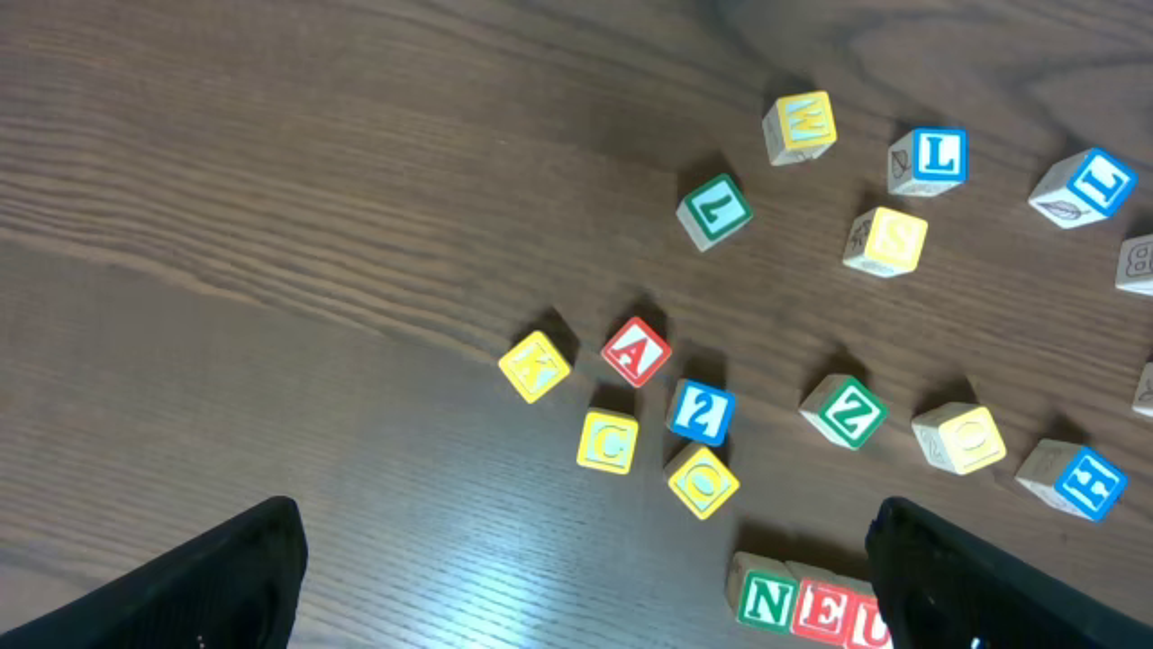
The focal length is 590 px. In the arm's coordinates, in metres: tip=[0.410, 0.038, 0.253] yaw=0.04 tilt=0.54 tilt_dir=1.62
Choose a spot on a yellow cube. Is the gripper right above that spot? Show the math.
Yellow cube: pixel (534, 366)
Going straight down, the gripper lands at: (580, 418)
Gap right in the picture ≈ -0.026 m
Gap up in the picture ≈ 0.030 m
Picture right, in the arm's axes = (cos(yaw), sin(yaw)) = (cos(0.04), sin(0.04)) = (0.999, 0.040)
Picture up, in the arm's axes = (-sin(yaw), cos(yaw)) = (-0.040, 0.999)
Move = gap right · picture right + gap up · picture up = -0.026 · (0.999, 0.040) + 0.030 · (-0.040, 0.999) = (-0.027, 0.029) m
New position = tip + move = (0.410, 0.038) + (-0.027, 0.029) = (0.383, 0.067) m
Distance to move = √((-0.027)² + 0.029²) = 0.040 m
Lined up (within 0.02 m)? 0.040 ≥ 0.02, so no
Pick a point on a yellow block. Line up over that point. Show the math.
Yellow block: pixel (609, 429)
Going straight down, the gripper lands at: (580, 418)
Gap right in the picture ≈ 0.017 m
Gap up in the picture ≈ -0.004 m
Picture right, in the arm's axes = (cos(yaw), sin(yaw)) = (cos(0.04), sin(0.04)) = (0.999, 0.040)
Picture up, in the arm's axes = (-sin(yaw), cos(yaw)) = (-0.040, 0.999)
Move = gap right · picture right + gap up · picture up = 0.017 · (0.999, 0.040) + (-0.004) · (-0.040, 0.999) = (0.017, -0.003) m
New position = tip + move = (0.410, 0.038) + (0.017, -0.003) = (0.427, 0.035) m
Distance to move = √(0.017² + (-0.003)²) = 0.017 m
Lined up already (within 0.02 m)? 0.017 < 0.02, so yes
